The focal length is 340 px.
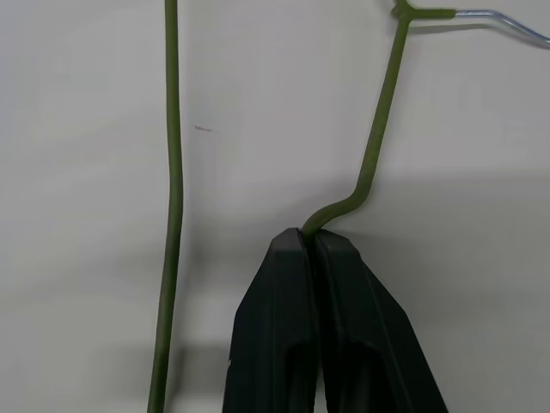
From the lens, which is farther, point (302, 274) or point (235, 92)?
point (235, 92)

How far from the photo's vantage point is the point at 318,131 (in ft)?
0.349

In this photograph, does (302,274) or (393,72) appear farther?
(393,72)

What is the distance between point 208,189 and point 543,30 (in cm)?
11.9

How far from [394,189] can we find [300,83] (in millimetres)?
46

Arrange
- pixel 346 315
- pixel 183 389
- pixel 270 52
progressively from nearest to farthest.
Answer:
1. pixel 346 315
2. pixel 183 389
3. pixel 270 52

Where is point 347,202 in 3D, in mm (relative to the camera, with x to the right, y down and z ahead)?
(22, -1, 97)

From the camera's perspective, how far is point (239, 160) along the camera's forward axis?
105 mm

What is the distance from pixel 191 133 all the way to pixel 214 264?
0.042m

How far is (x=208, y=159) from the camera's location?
0.345ft

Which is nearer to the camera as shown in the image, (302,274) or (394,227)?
(302,274)

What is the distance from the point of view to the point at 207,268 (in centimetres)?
9.7

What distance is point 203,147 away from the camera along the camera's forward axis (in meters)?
0.106

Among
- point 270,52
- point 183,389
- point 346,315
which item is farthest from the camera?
point 270,52

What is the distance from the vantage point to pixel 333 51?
112mm

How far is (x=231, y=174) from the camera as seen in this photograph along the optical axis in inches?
4.11

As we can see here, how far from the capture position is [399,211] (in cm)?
9.7

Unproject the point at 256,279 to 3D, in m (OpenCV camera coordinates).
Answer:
(-0.003, 0.016, 0.074)

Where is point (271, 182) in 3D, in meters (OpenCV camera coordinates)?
(0.000, -0.007, 0.104)

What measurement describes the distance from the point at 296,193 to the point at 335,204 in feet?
0.041

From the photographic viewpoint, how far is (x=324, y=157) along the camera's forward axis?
0.104 meters

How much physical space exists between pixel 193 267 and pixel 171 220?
0.016 metres

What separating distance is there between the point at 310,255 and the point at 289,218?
0.059ft
